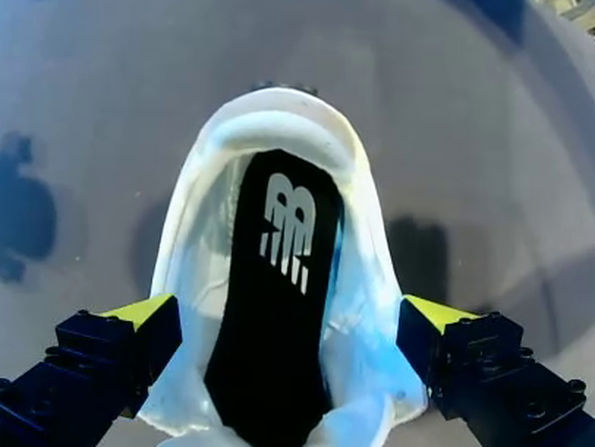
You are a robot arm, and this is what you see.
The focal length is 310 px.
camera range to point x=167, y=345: 9.5 centimetres
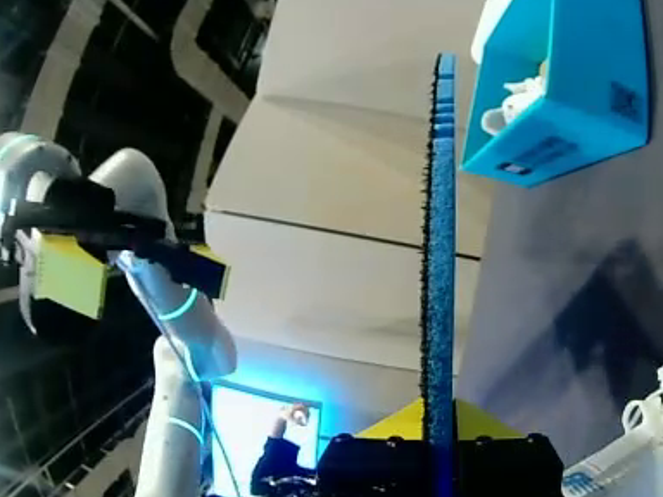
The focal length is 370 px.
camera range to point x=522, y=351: 52.7 centimetres
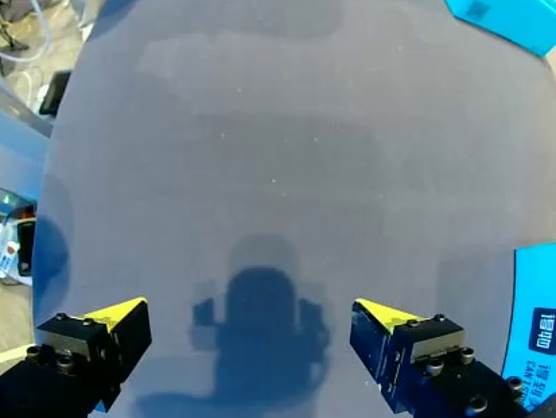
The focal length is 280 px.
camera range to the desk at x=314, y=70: 31.8 centimetres
